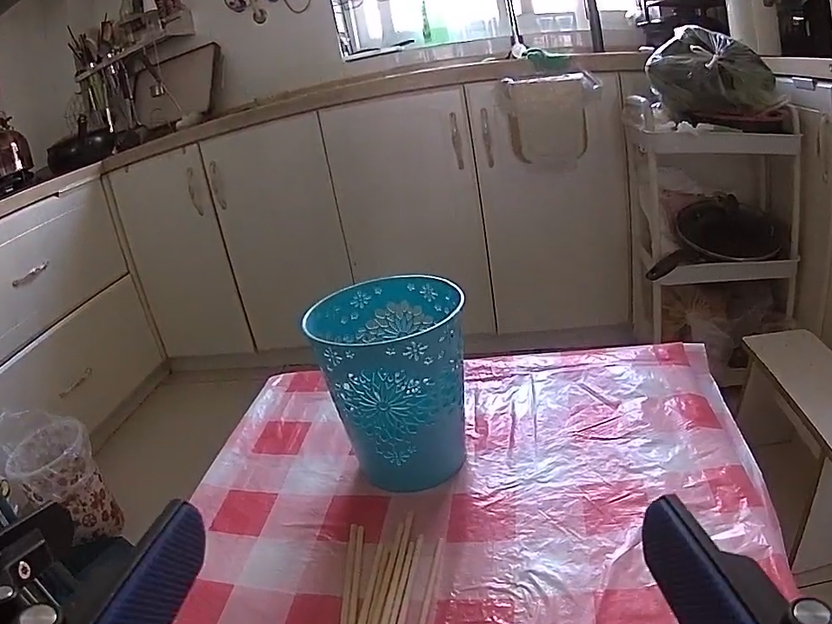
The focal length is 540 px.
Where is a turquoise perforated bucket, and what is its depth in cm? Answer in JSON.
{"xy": [393, 382], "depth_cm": 39.8}
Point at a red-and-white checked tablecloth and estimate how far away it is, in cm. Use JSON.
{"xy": [562, 608], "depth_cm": 32.6}
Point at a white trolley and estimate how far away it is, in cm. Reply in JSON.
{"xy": [722, 273], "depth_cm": 99.2}
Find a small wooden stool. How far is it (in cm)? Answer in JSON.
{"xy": [828, 417], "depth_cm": 64.2}
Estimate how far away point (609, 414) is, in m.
0.50
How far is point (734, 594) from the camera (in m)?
0.07
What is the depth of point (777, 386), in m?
0.75
